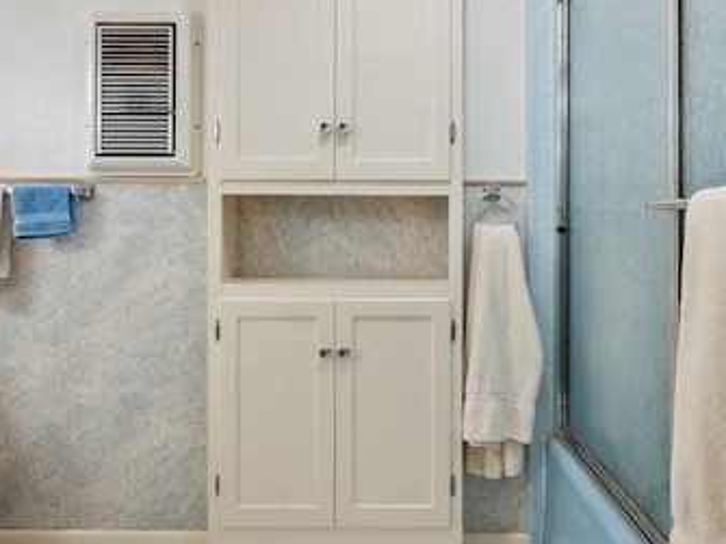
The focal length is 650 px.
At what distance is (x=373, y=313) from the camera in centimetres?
188

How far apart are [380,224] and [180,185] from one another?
636mm

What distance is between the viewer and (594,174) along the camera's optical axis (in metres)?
1.67

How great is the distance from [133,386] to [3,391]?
1.32 feet

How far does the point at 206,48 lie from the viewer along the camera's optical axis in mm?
1963

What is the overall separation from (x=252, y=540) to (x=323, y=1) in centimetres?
155

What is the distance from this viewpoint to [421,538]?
1.94 m

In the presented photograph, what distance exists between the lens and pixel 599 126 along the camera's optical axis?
162 centimetres

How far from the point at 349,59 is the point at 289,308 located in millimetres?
731

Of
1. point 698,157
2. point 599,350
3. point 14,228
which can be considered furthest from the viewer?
point 14,228

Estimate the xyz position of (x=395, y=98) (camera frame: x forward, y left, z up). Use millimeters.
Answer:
(1841, -97, 503)

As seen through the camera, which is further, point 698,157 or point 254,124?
point 254,124

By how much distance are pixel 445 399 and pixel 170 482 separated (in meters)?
0.92

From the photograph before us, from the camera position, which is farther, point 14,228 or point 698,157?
point 14,228

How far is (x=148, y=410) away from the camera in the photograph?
2.13 meters

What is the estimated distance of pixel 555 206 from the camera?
195 centimetres

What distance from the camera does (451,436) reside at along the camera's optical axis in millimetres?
1915

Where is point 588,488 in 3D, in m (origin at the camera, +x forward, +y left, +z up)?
(1.59, -0.54, -0.51)

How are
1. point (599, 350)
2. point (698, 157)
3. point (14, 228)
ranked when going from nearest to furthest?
1. point (698, 157)
2. point (599, 350)
3. point (14, 228)

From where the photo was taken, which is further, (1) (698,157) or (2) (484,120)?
(2) (484,120)

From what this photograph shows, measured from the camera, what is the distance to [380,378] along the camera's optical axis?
1.90 metres

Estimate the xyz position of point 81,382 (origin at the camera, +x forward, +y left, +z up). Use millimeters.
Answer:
(2125, 871, -334)

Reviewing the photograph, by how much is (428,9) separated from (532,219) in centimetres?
70
